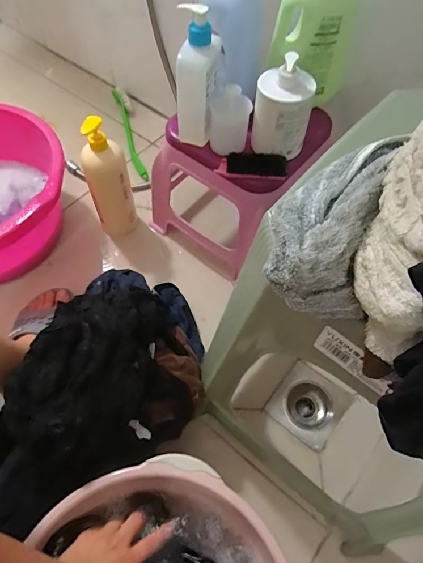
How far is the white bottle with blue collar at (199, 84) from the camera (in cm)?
58.6
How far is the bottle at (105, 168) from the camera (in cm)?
79.1
